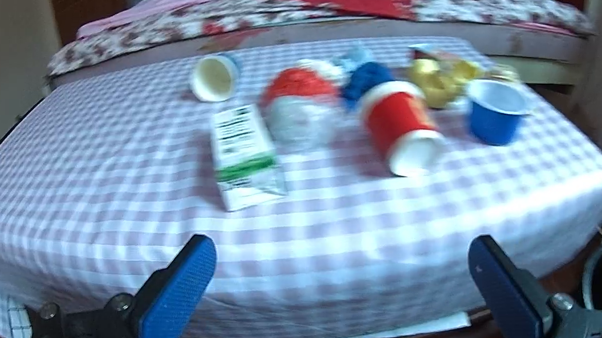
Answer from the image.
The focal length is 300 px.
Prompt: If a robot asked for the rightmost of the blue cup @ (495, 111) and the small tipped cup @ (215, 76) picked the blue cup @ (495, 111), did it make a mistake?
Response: no

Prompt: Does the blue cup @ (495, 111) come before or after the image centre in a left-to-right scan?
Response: after

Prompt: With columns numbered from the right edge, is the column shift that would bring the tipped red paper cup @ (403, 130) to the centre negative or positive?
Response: positive

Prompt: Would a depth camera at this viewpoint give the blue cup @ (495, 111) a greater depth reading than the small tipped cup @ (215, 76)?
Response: no

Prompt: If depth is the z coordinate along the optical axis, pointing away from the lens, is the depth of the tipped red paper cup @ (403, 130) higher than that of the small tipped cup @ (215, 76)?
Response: no

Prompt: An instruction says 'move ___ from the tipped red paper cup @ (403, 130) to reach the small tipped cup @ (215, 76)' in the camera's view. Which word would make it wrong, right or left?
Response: right

